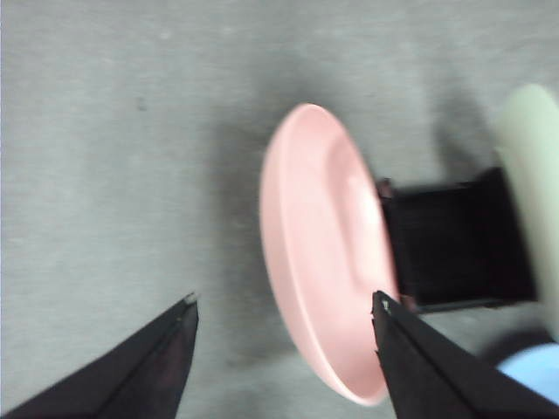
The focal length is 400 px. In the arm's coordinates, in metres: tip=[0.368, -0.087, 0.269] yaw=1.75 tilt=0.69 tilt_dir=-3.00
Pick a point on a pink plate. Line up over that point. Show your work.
Pink plate: pixel (318, 254)
Spot straight below the gripper: (283, 323)
Error right in the image ≈ 0.028 m
Error up in the image ≈ 0.055 m
Image right, in the arm's axes = (cos(yaw), sin(yaw)) = (cos(1.75), sin(1.75)) = (-0.178, 0.984)
Image up, in the arm's axes = (-sin(yaw), cos(yaw)) = (-0.984, -0.178)
Move = error right · image right + error up · image up = 0.028 · (-0.178, 0.984) + 0.055 · (-0.984, -0.178) = (-0.059, 0.018) m
New position = tip + move = (0.368, -0.087) + (-0.059, 0.018) = (0.309, -0.069) m
Length of the move = √((-0.059)² + 0.018²) = 0.062 m
Lined up to begin with (within 0.02 m)? 0.062 ≥ 0.02, so no
